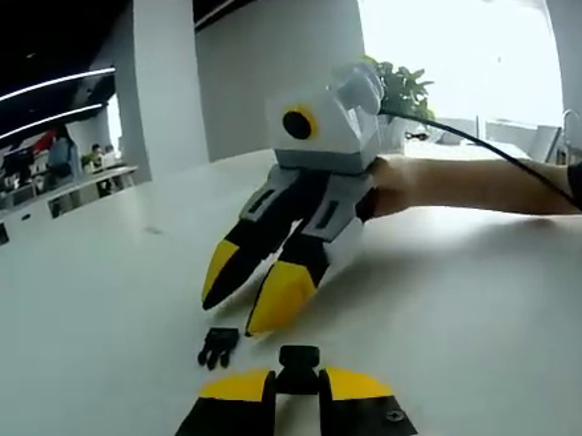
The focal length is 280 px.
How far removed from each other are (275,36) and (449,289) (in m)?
2.988

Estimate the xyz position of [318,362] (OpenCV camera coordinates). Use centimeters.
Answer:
(1.4, 7.2, 12.9)

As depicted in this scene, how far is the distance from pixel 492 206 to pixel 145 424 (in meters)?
0.368

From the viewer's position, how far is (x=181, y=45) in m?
2.256

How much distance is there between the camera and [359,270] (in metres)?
0.236

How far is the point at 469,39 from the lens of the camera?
1569 mm

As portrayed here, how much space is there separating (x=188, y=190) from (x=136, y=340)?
0.532 metres

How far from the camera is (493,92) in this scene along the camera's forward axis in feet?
5.360

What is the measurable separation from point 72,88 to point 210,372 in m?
5.684

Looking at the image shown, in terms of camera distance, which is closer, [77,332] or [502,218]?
[77,332]

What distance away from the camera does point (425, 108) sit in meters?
0.895

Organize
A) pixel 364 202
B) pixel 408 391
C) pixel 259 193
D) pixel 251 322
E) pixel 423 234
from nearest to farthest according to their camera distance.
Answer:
pixel 408 391
pixel 251 322
pixel 364 202
pixel 259 193
pixel 423 234

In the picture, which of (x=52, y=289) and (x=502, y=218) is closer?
(x=52, y=289)

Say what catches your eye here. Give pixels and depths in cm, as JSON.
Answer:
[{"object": "white round table", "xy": [49, 305], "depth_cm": 21.8}]

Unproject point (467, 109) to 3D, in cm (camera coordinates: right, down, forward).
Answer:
(141.0, -90.1, 183.6)

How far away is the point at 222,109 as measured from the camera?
127.74 inches

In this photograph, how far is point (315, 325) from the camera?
0.584 feet

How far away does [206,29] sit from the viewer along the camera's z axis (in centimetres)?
292.5
